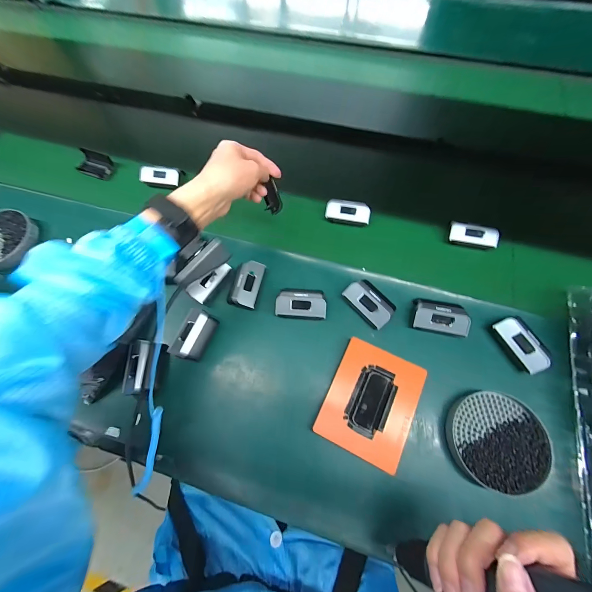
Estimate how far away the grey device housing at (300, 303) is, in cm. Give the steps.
Endpoints: (275, 301), (326, 306)
Physical size: about 8.2 cm
Apparent size = sqrt((326 - 275)^2 + (306 - 301)^2) = 51 px
Focal length: about 270 px
Depth = focal length * physical size / apparent size = 270 * 8.2 / 51 = 43.4 cm
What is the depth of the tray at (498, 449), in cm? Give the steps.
Endpoints: (446, 442), (550, 442)
Physical size: about 13.4 cm
Apparent size = 550 - 446 = 104 px
Depth = focal length * physical size / apparent size = 270 * 13.4 / 104 = 34.8 cm
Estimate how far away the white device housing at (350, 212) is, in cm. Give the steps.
Endpoints: (325, 209), (370, 215)
Physical size: about 8.2 cm
Apparent size = sqrt((370 - 325)^2 + (215 - 209)^2) = 45 px
Depth = focal length * physical size / apparent size = 270 * 8.2 / 45 = 49.2 cm
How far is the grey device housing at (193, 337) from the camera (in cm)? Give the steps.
Endpoints: (206, 313), (179, 358)
Physical size: about 7.9 cm
Apparent size = sqrt((206 - 179)^2 + (358 - 313)^2) = 52 px
Depth = focal length * physical size / apparent size = 270 * 7.9 / 52 = 41.0 cm
